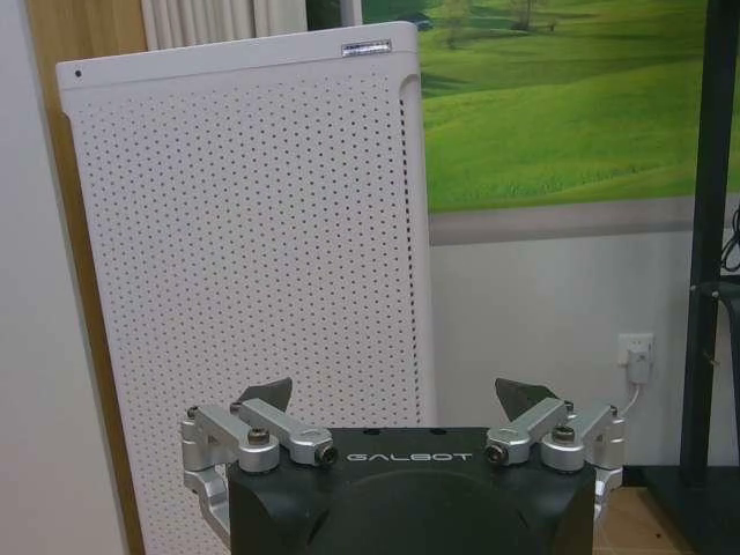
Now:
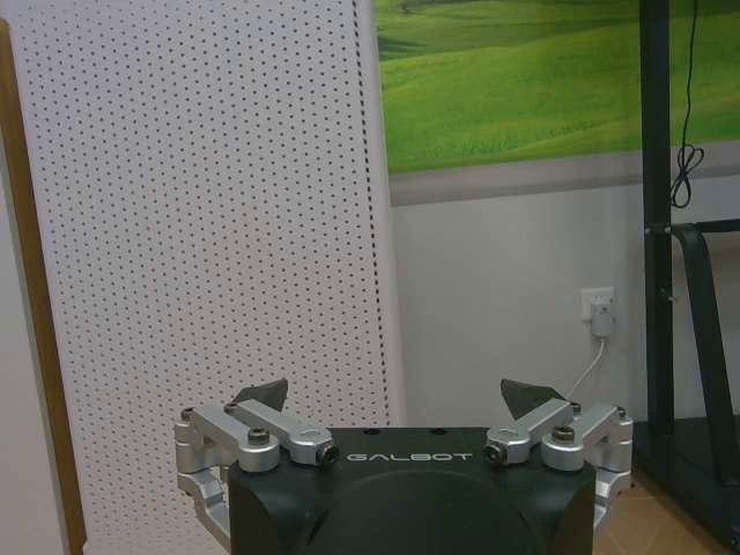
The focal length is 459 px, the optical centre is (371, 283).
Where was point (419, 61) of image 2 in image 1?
[463, 99]
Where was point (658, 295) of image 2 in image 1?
[700, 355]
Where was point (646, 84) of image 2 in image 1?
[706, 137]
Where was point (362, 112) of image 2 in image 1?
[406, 212]
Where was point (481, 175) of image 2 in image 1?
[522, 217]
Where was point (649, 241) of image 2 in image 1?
[694, 298]
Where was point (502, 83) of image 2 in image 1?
[549, 123]
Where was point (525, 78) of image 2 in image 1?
[574, 118]
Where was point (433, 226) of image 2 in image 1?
[470, 266]
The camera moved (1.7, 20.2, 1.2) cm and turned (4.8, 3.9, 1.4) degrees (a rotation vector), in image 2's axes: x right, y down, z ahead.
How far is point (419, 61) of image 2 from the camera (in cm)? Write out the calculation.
Match in image 1: (463, 99)
Lens distortion: small
Without the rotation = (463, 99) rotated by (-4.8, -3.9, -1.4) degrees = (425, 142)
Parallax in y = 142 - 61 = 81 px
Pixels from centre = 142 - 283 = -141 px
Depth = (focal length · move down - pixels from centre · move ahead) / parallax = (459 · 20.2 - (-141) · 1.2) / 81 = (9271.8 - (-169.2)) / 81 = 9441 / 81 = 116.6 cm
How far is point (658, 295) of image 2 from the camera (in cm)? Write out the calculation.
Match in image 1: (700, 355)
Lens distortion: small
Without the rotation = (700, 355) rotated by (-4.8, -3.9, -1.4) degrees = (661, 383)
Parallax in y = 383 - 295 = 88 px
Pixels from centre = 383 - 283 = 100 px
Depth = (focal length · move down - pixels from centre · move ahead) / parallax = (459 · 20.2 - 100 · 1.2) / 88 = (9271.8 - 120) / 88 = 9151.8 / 88 = 104.0 cm
